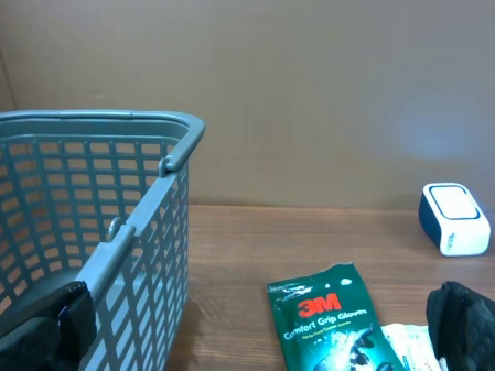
Would lining up on the crinkled green glove packet mean heading right? -> Yes.
Range to the crinkled green glove packet (centimeters)? Reply in plain English. -> Depth: 45.1 centimetres.
How big a vertical shift, in the gripper's own frame, aims the gripper at the crinkled green glove packet (centimeters)? Reply in plain English. -> You need 30.1 centimetres down.
